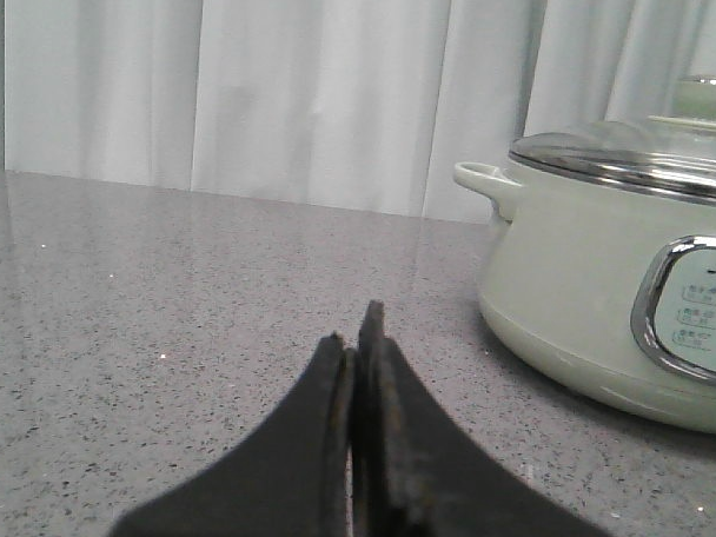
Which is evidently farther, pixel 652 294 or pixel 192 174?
pixel 192 174

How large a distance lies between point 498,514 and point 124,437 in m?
0.251

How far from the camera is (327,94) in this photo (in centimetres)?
74.0

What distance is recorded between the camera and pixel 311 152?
766mm

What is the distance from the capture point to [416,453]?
0.247 feet

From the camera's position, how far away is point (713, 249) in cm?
27.6

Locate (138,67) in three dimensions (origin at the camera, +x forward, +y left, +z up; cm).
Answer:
(73.0, 27.8, 25.4)

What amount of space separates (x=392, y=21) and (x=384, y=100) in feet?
0.310

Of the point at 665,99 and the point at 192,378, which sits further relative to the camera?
the point at 665,99

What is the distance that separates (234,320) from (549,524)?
14.30 inches

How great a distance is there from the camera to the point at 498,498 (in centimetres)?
6.5

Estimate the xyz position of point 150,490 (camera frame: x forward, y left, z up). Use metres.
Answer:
(0.243, 0.085, -0.091)

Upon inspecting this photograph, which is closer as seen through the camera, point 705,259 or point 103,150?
point 705,259

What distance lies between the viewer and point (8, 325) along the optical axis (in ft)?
1.207

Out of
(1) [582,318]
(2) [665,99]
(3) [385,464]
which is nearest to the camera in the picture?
(3) [385,464]

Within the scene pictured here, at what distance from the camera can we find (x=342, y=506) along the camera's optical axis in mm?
81

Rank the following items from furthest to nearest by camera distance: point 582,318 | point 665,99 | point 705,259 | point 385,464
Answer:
point 665,99
point 582,318
point 705,259
point 385,464

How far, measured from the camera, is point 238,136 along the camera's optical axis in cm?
75.6

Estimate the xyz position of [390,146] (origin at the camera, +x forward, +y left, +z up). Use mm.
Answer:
(758, -43, 161)

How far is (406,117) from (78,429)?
57.2 cm

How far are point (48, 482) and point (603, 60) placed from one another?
734 millimetres

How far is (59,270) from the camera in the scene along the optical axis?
0.466 m

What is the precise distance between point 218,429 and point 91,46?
62.2 centimetres
